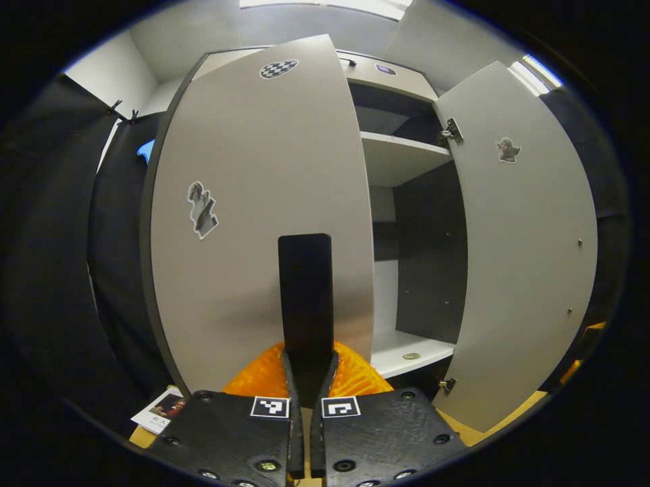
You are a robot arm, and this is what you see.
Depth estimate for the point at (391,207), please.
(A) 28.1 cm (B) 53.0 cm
B
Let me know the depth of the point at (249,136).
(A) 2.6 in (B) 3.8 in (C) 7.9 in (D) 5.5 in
C
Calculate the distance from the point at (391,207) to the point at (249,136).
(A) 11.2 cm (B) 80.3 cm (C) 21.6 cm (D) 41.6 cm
D
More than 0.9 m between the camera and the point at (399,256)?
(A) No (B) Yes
A
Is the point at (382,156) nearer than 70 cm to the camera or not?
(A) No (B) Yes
B
